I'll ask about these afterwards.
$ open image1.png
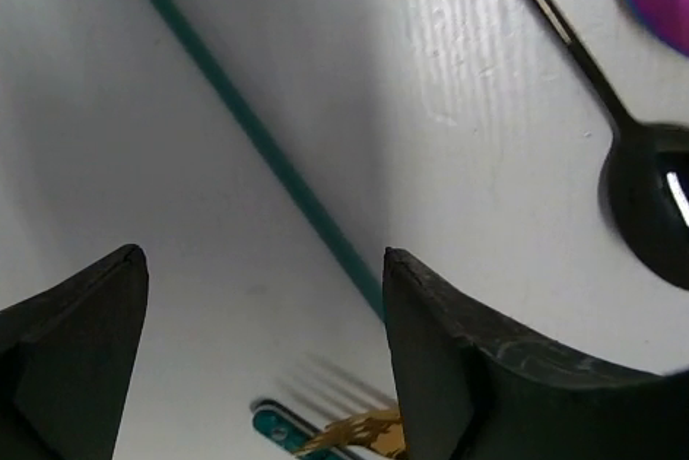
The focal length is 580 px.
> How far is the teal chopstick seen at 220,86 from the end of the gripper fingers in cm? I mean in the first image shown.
5.2
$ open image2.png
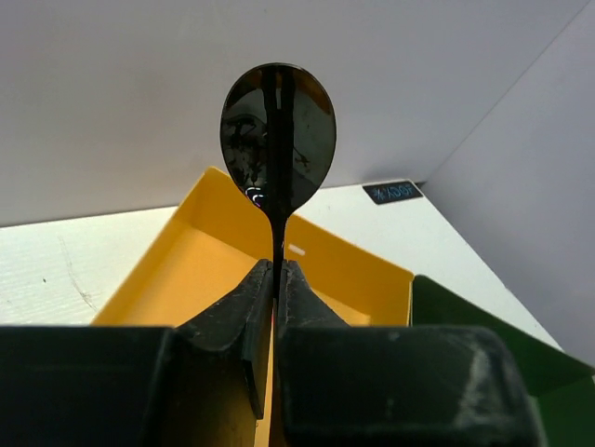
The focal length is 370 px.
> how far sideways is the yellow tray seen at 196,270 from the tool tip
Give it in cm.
6.9 to the left
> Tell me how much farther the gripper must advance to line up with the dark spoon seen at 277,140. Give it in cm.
2.0
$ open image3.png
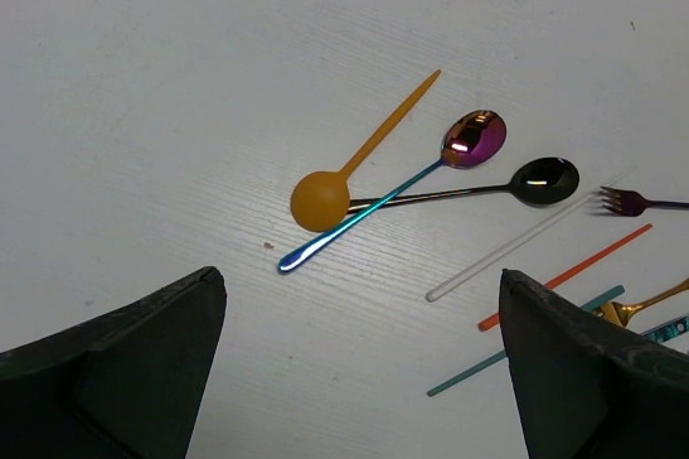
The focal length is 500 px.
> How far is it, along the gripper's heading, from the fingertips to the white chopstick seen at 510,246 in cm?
15.7
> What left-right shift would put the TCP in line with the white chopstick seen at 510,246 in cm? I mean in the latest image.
11.2 to the right
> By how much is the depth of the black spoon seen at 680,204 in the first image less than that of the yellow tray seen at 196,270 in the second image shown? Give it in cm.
12.6
